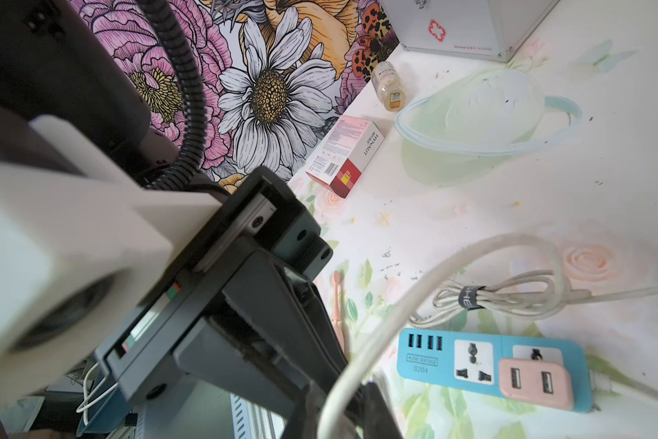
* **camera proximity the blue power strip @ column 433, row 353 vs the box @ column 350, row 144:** the blue power strip
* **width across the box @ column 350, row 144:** 5.3 inches
